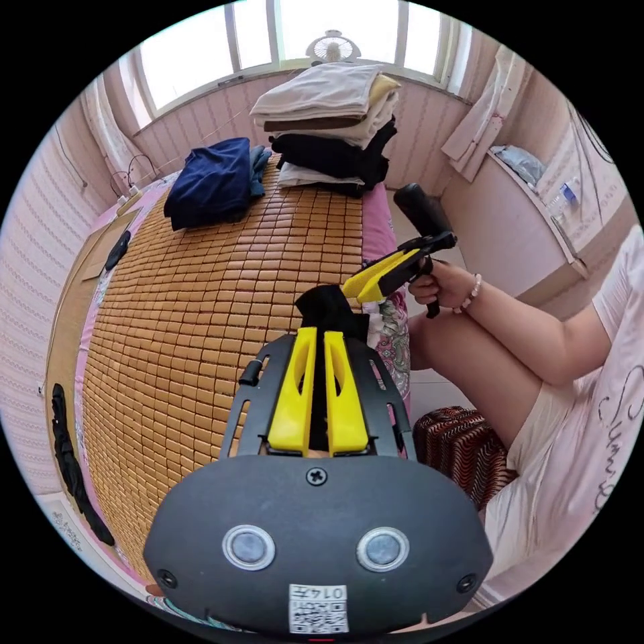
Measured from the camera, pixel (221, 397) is 0.323 m away.
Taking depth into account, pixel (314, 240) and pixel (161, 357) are 0.473 m apart.
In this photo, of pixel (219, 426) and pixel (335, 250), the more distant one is pixel (335, 250).
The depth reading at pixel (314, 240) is 0.429 m.
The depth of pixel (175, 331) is 0.372 m.
